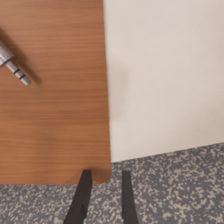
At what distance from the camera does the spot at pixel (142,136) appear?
110 millimetres
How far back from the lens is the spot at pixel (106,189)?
479 millimetres
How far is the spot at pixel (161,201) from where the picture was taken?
406 millimetres
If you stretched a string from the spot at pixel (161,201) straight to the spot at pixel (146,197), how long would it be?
37 millimetres
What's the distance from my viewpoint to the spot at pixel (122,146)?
114 millimetres
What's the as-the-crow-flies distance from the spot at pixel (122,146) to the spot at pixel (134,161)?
450 millimetres
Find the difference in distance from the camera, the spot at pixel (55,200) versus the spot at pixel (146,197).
70 millimetres
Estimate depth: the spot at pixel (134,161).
539 millimetres
